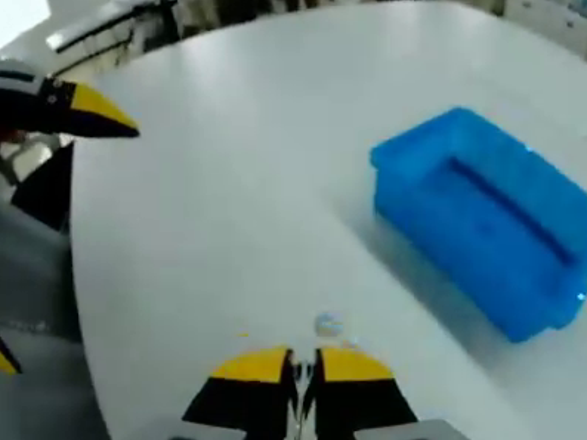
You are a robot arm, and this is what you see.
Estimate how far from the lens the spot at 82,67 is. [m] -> 3.000
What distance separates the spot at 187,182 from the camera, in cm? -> 28.0
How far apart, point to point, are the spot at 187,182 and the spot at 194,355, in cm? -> 16.2
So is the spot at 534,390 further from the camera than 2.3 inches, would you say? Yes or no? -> Yes
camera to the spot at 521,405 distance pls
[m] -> 0.132
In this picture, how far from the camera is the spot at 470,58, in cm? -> 44.4
